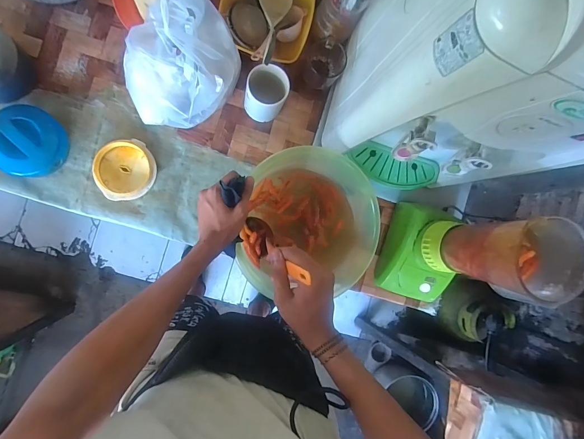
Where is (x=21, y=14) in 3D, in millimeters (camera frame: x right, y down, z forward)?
(-528, -397, 606)

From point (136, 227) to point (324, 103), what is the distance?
485mm

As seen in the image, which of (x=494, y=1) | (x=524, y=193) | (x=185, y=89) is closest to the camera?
(x=494, y=1)

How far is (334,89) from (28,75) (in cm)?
62.0

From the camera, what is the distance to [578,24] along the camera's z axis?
268mm

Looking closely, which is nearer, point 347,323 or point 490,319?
point 490,319

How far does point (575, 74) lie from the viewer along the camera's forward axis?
1.015 ft

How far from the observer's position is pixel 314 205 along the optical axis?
2.328 ft

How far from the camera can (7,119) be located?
0.557 m

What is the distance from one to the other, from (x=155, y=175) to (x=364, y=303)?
124.8 centimetres

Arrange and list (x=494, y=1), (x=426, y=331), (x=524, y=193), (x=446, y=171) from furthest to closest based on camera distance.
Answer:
(x=524, y=193) → (x=426, y=331) → (x=446, y=171) → (x=494, y=1)

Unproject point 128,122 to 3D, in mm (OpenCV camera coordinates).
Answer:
(-333, -196, 645)

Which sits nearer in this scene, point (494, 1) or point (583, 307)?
point (494, 1)

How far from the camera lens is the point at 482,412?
848 mm

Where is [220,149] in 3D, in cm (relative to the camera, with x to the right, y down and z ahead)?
(-15.5, -14.9, 69.1)

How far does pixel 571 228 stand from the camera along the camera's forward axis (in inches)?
19.29

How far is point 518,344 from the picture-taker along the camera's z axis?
4.991 ft

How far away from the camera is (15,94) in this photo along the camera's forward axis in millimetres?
587

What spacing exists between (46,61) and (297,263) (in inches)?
25.28

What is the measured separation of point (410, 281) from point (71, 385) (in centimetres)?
64.3

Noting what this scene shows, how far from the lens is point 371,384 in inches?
16.19

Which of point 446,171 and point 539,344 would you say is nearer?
point 446,171

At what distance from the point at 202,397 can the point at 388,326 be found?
1.402 metres
